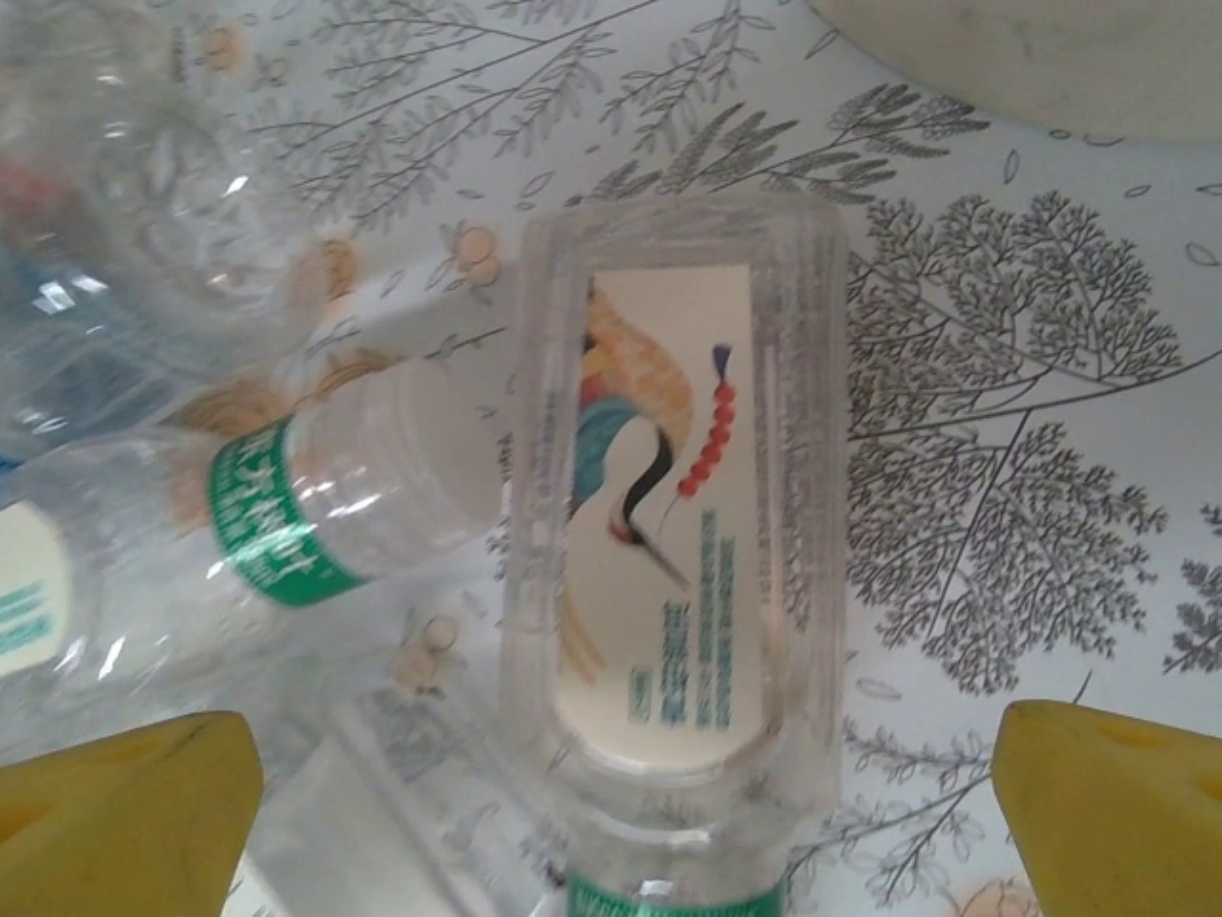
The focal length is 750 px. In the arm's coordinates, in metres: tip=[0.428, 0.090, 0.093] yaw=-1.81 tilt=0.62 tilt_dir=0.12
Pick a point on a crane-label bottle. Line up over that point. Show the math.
Crane-label bottle: at (669, 554)
Going straight down, the gripper lands at: (655, 712)
Gap right in the picture ≈ 0.004 m
Gap up in the picture ≈ 0.024 m
Picture right, in the arm's axes = (cos(yaw), sin(yaw)) = (cos(-1.81), sin(-1.81)) = (-0.237, -0.972)
Picture up, in the arm's axes = (-sin(yaw), cos(yaw)) = (0.972, -0.237)
Move = gap right × picture right + gap up × picture up = 0.004 × (-0.237, -0.972) + 0.024 × (0.972, -0.237) = (0.022, -0.010) m
Goal = tip + move = (0.428, 0.090) + (0.022, -0.010) = (0.450, 0.080) m
Length of the move = √(0.022² + (-0.010)²) = 0.024 m
Lined up before moving (within 0.02 m)? 0.024 ≥ 0.02, so no
